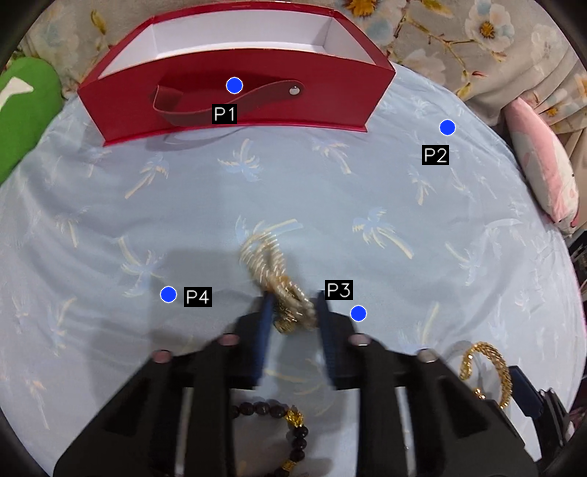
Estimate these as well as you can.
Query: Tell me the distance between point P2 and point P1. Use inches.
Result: Roughly 14.2 in
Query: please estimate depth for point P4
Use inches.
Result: Roughly 4.7 in
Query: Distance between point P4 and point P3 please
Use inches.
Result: Roughly 4.7 in
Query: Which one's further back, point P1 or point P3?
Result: Point P1
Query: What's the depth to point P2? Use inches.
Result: Roughly 11.8 in
